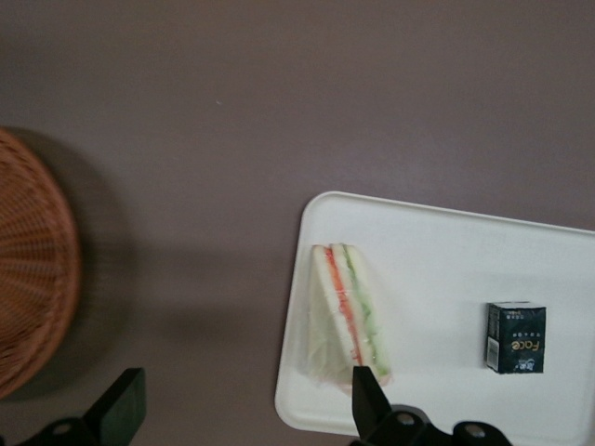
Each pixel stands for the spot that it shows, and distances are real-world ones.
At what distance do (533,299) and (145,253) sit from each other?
17.09 inches

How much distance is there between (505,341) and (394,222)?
17.0 centimetres

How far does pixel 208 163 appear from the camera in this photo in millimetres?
388

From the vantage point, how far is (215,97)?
386mm

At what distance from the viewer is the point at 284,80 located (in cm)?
38.8

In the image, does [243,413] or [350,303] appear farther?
[243,413]

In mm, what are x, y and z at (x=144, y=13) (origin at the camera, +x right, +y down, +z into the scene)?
(-165, -228, 380)

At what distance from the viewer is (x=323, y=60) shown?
0.39 metres

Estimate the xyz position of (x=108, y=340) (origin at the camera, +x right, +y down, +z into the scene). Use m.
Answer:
(-0.208, 0.123, 0.390)

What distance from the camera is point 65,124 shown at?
38.0 cm

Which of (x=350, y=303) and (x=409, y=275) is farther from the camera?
(x=409, y=275)

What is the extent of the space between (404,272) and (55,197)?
0.36 metres

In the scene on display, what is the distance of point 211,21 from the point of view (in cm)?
38.3

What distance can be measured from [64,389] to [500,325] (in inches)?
18.64

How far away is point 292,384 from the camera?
1.303 feet

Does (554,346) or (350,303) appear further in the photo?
(554,346)

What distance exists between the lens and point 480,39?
0.40 meters

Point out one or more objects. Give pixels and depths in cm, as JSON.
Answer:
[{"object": "sandwich", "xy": [346, 314], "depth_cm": 34.0}, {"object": "small dark box", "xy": [515, 336], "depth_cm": 37.8}, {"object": "basket", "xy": [33, 269], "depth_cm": 37.4}, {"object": "tray", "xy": [446, 251], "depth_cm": 39.9}]
